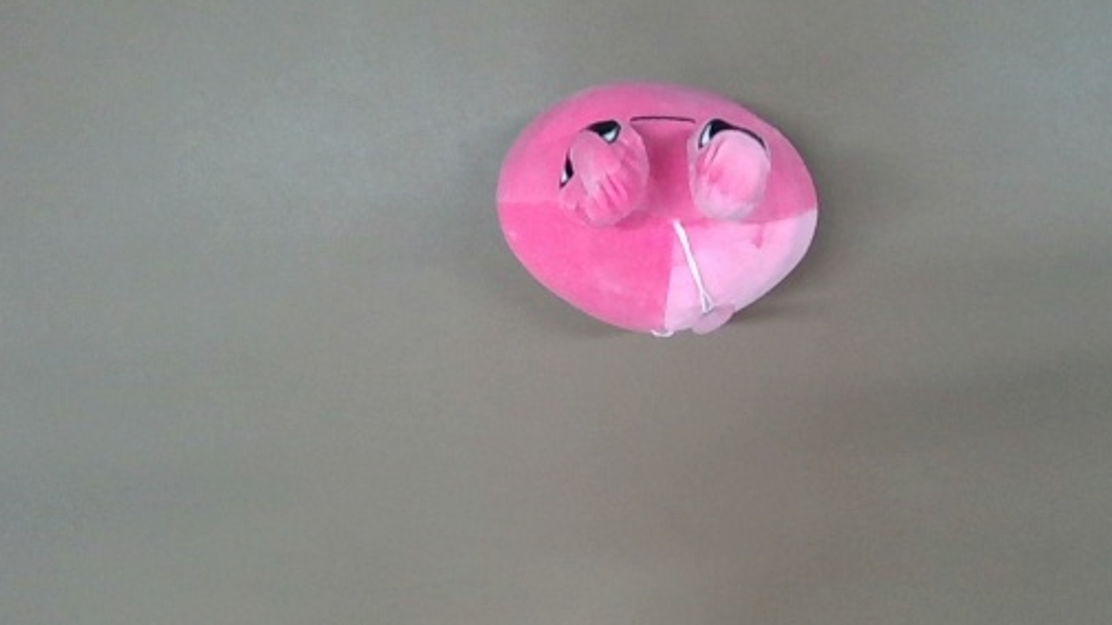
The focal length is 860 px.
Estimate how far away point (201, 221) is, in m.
0.600
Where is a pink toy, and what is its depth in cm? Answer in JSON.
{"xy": [655, 203], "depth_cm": 44.4}
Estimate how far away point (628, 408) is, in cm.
62.0
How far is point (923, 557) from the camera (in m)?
0.638
